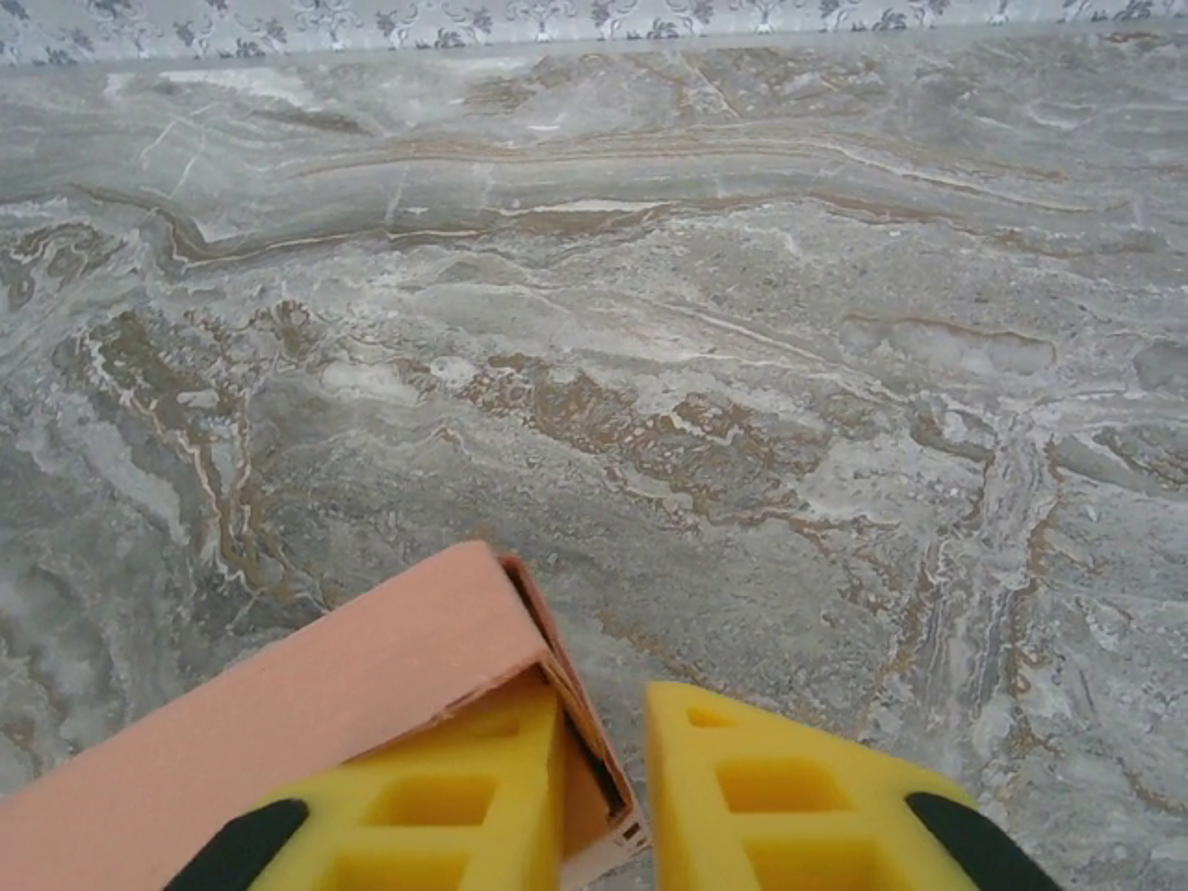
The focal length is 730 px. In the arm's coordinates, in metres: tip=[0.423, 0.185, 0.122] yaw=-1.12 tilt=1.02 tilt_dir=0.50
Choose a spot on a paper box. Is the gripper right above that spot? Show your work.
Paper box: at (381, 669)
Where the gripper would land: (604, 720)
Gap right in the picture: about -0.028 m
Gap up in the picture: about 0.006 m
Picture right, in the arm's axes = (cos(yaw), sin(yaw)) = (cos(-1.12), sin(-1.12)) = (0.436, -0.900)
Picture up, in the arm's axes = (-sin(yaw), cos(yaw)) = (0.900, 0.436)
Move = gap right * picture right + gap up * picture up = -0.028 * (0.436, -0.900) + 0.006 * (0.900, 0.436) = (-0.007, 0.028) m
New position = tip + move = (0.423, 0.185) + (-0.007, 0.028) = (0.416, 0.213) m
Length of the move = sqrt((-0.007)^2 + 0.028^2) = 0.029 m
Lined up (within 0.02 m)? 0.029 >= 0.02, so no
